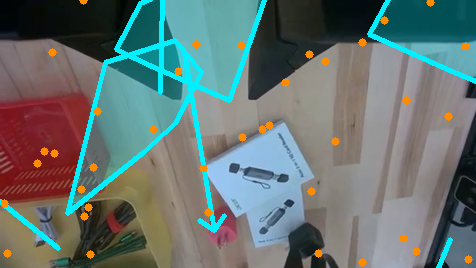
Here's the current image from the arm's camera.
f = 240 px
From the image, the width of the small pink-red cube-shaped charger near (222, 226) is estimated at 44 mm.
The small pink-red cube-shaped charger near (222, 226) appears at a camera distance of 329 mm.
